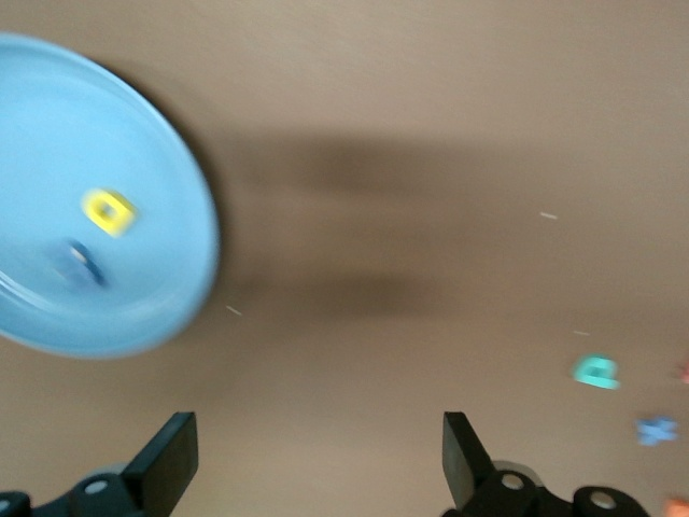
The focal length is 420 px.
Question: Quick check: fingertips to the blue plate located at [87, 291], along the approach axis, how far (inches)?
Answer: 5.2

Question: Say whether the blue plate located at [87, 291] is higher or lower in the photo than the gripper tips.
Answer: higher

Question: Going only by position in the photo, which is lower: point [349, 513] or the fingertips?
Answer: point [349, 513]

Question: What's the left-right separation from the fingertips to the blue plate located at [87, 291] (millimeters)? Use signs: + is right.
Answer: -175

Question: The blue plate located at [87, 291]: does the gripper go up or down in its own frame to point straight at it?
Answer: up

